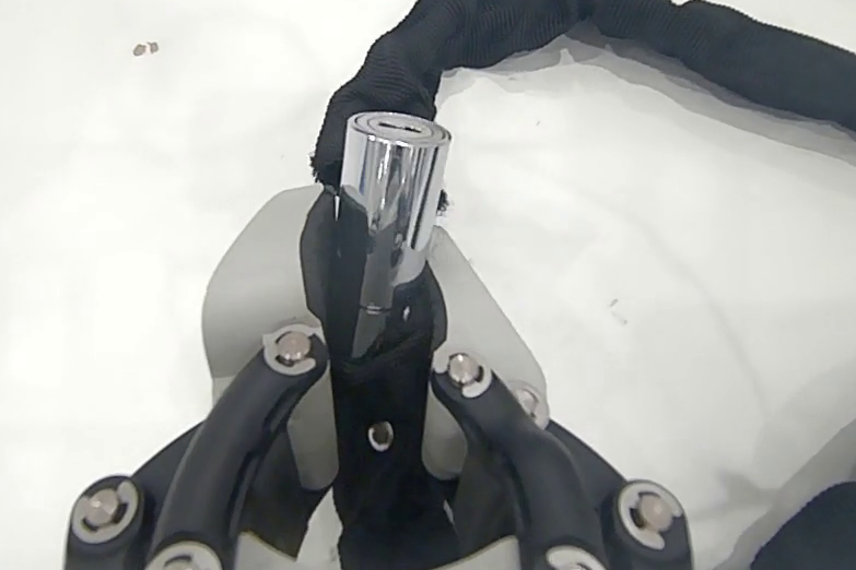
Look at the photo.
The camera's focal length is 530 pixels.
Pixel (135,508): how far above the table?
It's 63 mm up.
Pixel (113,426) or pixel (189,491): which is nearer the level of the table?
It's pixel (113,426).
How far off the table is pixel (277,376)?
Its height is 57 mm.
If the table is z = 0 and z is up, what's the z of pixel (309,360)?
Its height is 55 mm.
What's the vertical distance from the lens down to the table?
The camera is at 140 mm.
